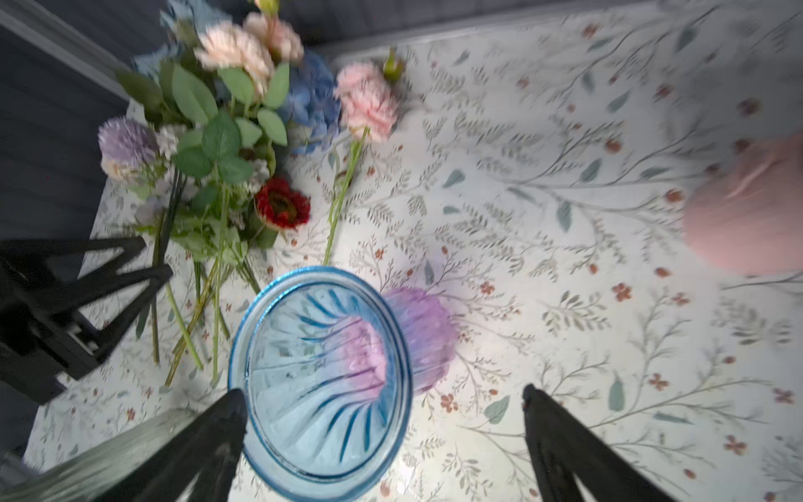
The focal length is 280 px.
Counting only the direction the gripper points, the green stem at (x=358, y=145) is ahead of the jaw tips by 33.3 cm.
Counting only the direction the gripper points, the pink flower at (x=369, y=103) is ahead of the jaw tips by 30.3 cm.
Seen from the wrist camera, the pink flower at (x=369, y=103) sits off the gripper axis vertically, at 7.8 cm up.
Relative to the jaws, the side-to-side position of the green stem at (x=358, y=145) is 3.4 cm to the left.
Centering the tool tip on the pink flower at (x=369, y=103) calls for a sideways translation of 1.6 cm to the left.
